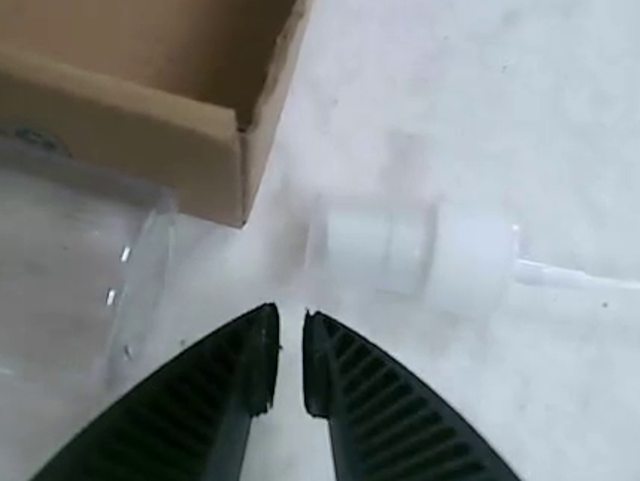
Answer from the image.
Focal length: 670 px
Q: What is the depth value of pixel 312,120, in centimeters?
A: approx. 16.8 centimeters
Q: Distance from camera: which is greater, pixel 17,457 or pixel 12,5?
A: pixel 12,5
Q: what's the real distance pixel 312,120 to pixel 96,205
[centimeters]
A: approx. 5.6 centimeters
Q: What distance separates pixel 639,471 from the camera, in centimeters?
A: approx. 15.2 centimeters
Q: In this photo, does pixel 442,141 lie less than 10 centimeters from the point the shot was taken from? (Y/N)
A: N
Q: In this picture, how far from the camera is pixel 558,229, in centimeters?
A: approx. 16.6 centimeters
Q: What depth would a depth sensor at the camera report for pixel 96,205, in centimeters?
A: approx. 15.3 centimeters
